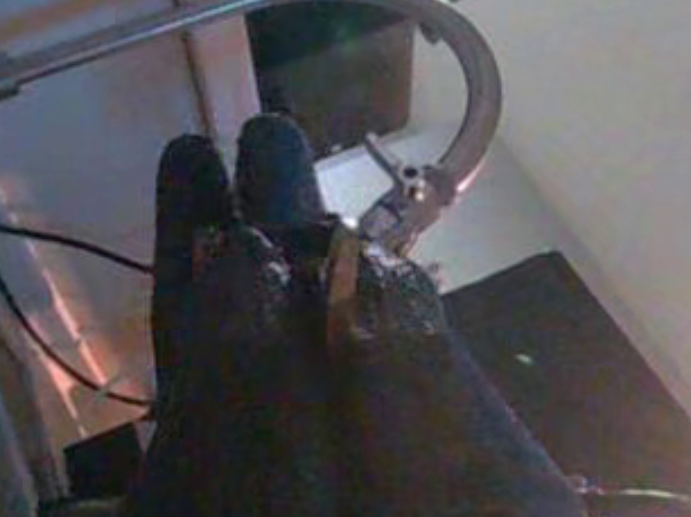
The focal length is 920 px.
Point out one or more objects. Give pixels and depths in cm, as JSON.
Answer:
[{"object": "curved tap", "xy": [477, 82], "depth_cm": 45.9}]

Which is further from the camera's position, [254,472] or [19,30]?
[19,30]

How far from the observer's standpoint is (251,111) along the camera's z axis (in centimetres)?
63.4

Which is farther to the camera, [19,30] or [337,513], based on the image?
[19,30]

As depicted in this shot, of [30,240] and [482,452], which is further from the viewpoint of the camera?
[30,240]

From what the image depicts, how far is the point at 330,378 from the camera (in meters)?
0.07

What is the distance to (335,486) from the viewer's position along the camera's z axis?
6.4 centimetres

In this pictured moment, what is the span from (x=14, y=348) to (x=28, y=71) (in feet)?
0.83

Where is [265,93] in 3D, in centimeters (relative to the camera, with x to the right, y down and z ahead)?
(-5.9, -11.9, 66.1)

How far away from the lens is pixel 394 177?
44.2 cm

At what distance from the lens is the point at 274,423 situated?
2.54 inches

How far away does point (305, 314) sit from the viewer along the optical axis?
0.239ft

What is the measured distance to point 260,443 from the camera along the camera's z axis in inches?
2.49

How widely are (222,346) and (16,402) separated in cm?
58.1

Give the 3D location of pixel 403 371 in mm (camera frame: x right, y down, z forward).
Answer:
(4, 8, 68)

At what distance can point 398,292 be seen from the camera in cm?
7.5
